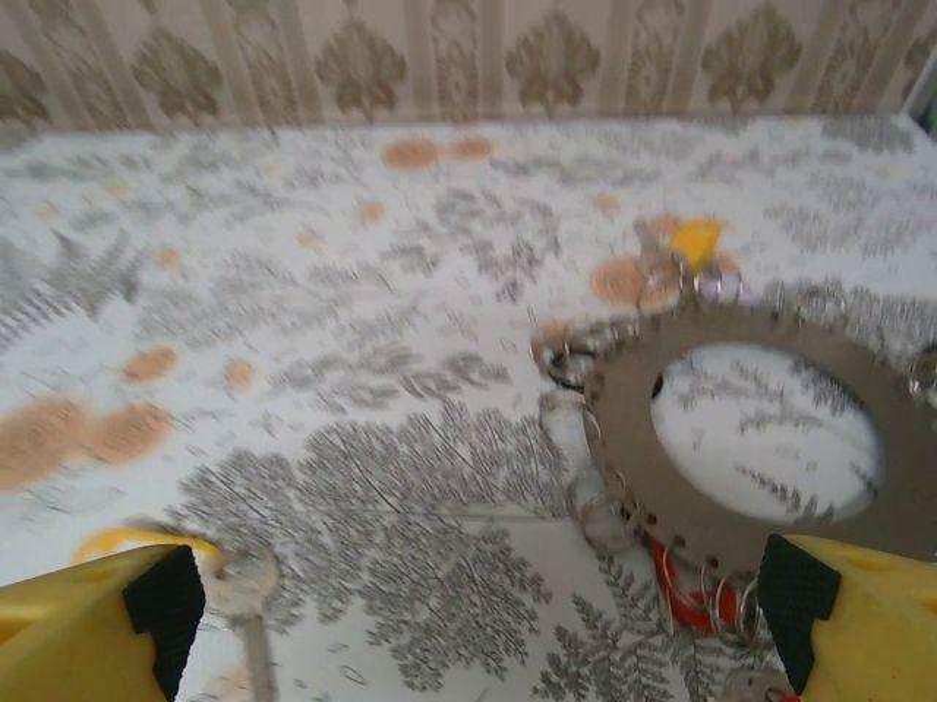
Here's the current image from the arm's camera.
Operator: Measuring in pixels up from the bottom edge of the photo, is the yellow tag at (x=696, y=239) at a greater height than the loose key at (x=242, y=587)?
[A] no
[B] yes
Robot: [B] yes
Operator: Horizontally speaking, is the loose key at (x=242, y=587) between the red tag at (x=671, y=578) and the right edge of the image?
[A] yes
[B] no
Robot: [B] no
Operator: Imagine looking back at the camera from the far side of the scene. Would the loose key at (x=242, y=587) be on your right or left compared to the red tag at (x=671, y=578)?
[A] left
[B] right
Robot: [B] right
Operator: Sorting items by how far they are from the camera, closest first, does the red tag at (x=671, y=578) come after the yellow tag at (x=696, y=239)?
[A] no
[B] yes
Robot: [A] no
